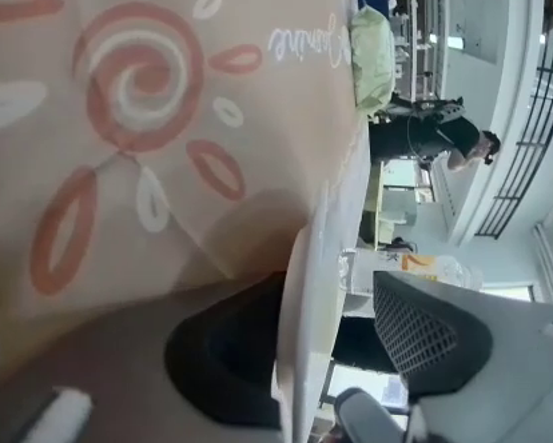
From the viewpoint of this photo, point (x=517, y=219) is 2.42 m away.
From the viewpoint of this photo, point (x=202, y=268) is 0.08 m away.
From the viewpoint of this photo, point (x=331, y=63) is 0.16 m away.
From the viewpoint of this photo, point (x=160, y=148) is 0.06 m away.
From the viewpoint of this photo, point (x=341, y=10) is 0.16 m away.
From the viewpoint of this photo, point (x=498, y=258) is 2.81 m away.
